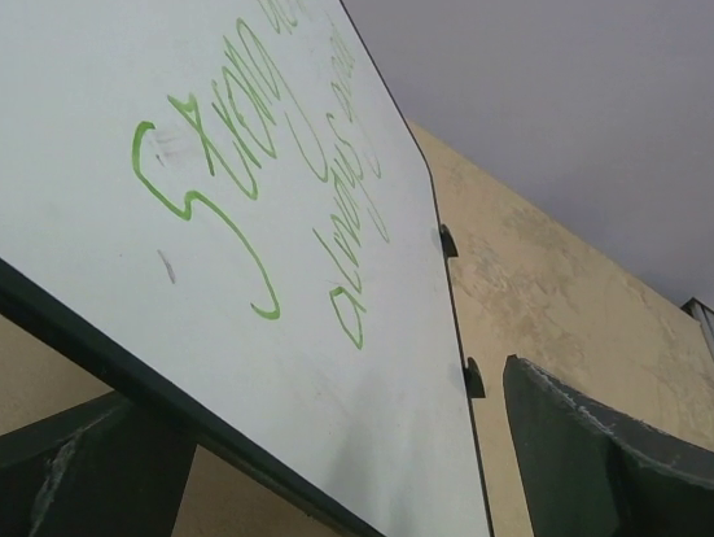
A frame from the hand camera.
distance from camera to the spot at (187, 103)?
0.150 m.
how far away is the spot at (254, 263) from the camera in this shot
0.151 m.
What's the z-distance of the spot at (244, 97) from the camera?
0.187 m.
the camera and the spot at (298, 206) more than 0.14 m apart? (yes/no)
Yes.
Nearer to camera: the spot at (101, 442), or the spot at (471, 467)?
The spot at (101, 442).
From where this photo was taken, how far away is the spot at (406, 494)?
0.183 m.
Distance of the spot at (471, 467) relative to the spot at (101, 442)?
0.225 m.
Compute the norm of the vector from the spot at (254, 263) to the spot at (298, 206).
0.051 m.
